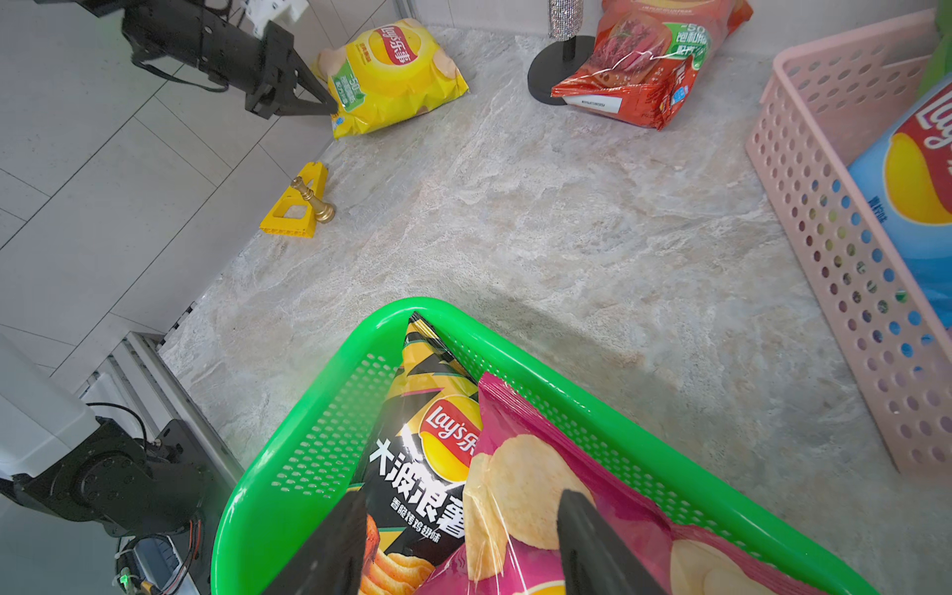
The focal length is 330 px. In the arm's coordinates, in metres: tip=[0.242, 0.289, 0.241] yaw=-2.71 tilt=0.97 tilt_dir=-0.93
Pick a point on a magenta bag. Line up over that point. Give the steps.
Magenta bag: pixel (520, 476)
Where the gripper would land: (513, 503)
Offset right in the image ≈ 0.004 m
Offset up in the image ≈ 0.011 m
Image right, in the arm's axes = (cos(yaw), sin(yaw)) = (cos(-2.71), sin(-2.71)) = (-0.908, -0.418)
Image up, in the arm's axes = (-sin(yaw), cos(yaw)) = (0.418, -0.908)
Move = offset right × image right + offset up × image up = 0.004 × (-0.908, -0.418) + 0.011 × (0.418, -0.908) = (0.001, -0.012) m
Target = tip + move = (0.242, 0.289) + (0.001, -0.012) = (0.243, 0.277) m
Length of the move = √(0.001² + (-0.012)²) = 0.012 m
Lined up already (within 0.02 m)? 0.012 < 0.02, so yes
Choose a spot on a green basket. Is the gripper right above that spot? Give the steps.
Green basket: pixel (295, 480)
Where the gripper would land: (513, 503)
Offset right in the image ≈ -0.201 m
Offset up in the image ≈ 0.015 m
Image right, in the arm's axes = (cos(yaw), sin(yaw)) = (cos(-2.71), sin(-2.71)) = (-0.908, -0.418)
Image up, in the arm's axes = (-sin(yaw), cos(yaw)) = (0.418, -0.908)
Move = offset right × image right + offset up × image up = -0.201 × (-0.908, -0.418) + 0.015 × (0.418, -0.908) = (0.189, 0.070) m
Target = tip + move = (0.242, 0.289) + (0.189, 0.070) = (0.431, 0.359) m
Length of the move = √(0.189² + 0.070²) = 0.202 m
Lined up (within 0.02 m)? 0.202 ≥ 0.02, so no
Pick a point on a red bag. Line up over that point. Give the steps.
Red bag: pixel (659, 38)
Where the gripper would land: (513, 503)
Offset right in the image ≈ 0.167 m
Offset up in the image ≈ 0.387 m
Image right, in the arm's axes = (cos(yaw), sin(yaw)) = (cos(-2.71), sin(-2.71)) = (-0.908, -0.418)
Image up, in the arm's axes = (-sin(yaw), cos(yaw)) = (0.418, -0.908)
Move = offset right × image right + offset up × image up = 0.167 × (-0.908, -0.418) + 0.387 × (0.418, -0.908) = (0.010, -0.421) m
Target = tip + move = (0.242, 0.289) + (0.010, -0.421) = (0.252, -0.132) m
Length of the move = √(0.010² + (-0.421)²) = 0.421 m
Lined up already (within 0.02 m)? 0.421 ≥ 0.02, so no
